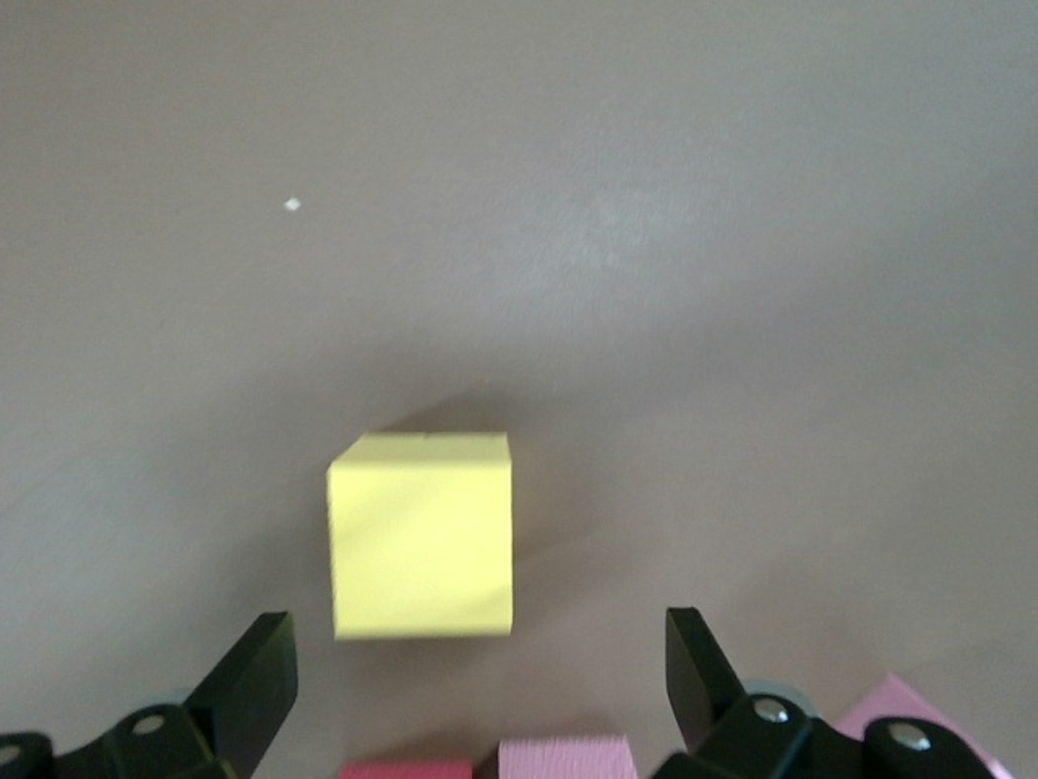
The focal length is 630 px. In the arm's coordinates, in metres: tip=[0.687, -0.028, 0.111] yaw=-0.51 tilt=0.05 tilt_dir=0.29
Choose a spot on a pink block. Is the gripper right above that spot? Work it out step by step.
Pink block: at (892, 698)
Spot straight below the gripper: (485, 544)
Gap right in the picture ≈ 0.183 m
Gap up in the picture ≈ -0.094 m
Picture right, in the arm's axes = (cos(yaw), sin(yaw)) = (cos(-0.51), sin(-0.51)) = (0.873, -0.488)
Picture up, in the arm's axes = (-sin(yaw), cos(yaw)) = (0.488, 0.873)
Move = gap right × picture right + gap up × picture up = 0.183 × (0.873, -0.488) + (-0.094) × (0.488, 0.873) = (0.114, -0.171) m
Target = tip + move = (0.687, -0.028) + (0.114, -0.171) = (0.801, -0.199) m
Distance to move = √(0.114² + (-0.171)²) = 0.206 m
Lined up (within 0.02 m)? 0.206 ≥ 0.02, so no
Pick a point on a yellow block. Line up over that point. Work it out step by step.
Yellow block: at (419, 502)
Spot straight below the gripper: (485, 544)
Gap right in the picture ≈ -0.024 m
Gap up in the picture ≈ 0.015 m
Picture right, in the arm's axes = (cos(yaw), sin(yaw)) = (cos(-0.51), sin(-0.51)) = (0.873, -0.488)
Picture up, in the arm's axes = (-sin(yaw), cos(yaw)) = (0.488, 0.873)
Move = gap right × picture right + gap up × picture up = -0.024 × (0.873, -0.488) + 0.015 × (0.488, 0.873) = (-0.014, 0.025) m
Target = tip + move = (0.687, -0.028) + (-0.014, 0.025) = (0.673, -0.003) m
Distance to move = √((-0.014)² + 0.025²) = 0.029 m
Lined up before moving (within 0.02 m)? 0.029 ≥ 0.02, so no
